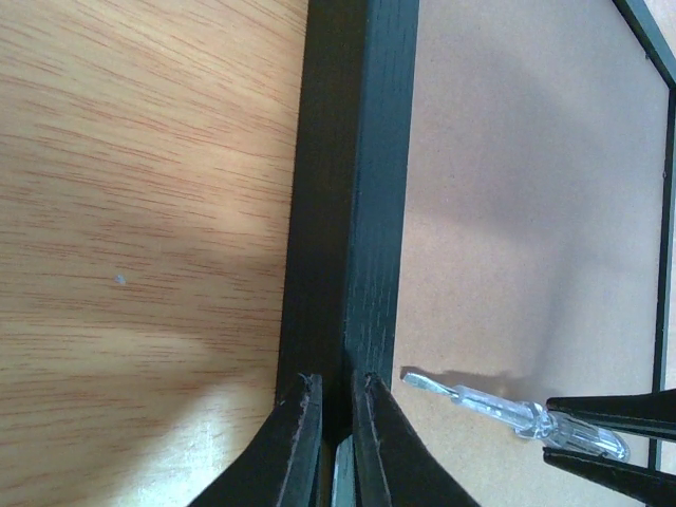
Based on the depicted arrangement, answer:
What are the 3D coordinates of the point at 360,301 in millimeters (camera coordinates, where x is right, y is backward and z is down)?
(6, -98, 12)

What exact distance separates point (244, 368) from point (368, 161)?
60 millimetres

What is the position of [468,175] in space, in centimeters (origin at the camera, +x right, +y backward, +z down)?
(4.9, -15.0, -2.7)

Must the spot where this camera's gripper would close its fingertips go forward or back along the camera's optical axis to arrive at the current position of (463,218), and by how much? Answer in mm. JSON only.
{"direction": "forward", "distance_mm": 53}

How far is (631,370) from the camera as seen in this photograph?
271mm

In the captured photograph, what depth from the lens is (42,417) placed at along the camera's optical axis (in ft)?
0.253

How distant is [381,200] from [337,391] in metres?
0.047

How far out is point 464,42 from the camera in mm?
148

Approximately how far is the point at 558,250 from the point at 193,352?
17.0 centimetres

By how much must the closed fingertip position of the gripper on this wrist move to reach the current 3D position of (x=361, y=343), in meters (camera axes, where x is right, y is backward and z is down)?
(0.006, -0.003, -0.012)

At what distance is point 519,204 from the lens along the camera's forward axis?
0.170m

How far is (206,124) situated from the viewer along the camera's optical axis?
0.317ft

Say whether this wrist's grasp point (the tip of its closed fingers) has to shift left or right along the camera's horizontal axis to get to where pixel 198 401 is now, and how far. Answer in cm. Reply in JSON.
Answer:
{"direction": "left", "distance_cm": 3.3}

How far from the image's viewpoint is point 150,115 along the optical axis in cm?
8.8

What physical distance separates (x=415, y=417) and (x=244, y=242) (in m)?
0.082

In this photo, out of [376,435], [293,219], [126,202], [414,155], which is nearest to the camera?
[376,435]

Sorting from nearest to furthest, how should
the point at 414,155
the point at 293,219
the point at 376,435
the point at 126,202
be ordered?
the point at 376,435 → the point at 126,202 → the point at 293,219 → the point at 414,155

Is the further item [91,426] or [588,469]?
[588,469]

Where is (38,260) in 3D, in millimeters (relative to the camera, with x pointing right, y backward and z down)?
(-55, -76, 2)

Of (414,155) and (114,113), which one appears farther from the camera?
(414,155)

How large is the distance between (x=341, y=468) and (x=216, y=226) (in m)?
0.062

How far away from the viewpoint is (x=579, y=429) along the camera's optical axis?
14.9cm

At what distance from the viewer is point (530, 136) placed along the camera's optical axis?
0.566 feet

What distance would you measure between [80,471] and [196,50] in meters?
0.093

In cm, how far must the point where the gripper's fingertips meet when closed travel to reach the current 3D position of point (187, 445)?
3.7

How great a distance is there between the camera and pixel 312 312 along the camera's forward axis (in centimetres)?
10.2

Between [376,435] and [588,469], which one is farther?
[588,469]
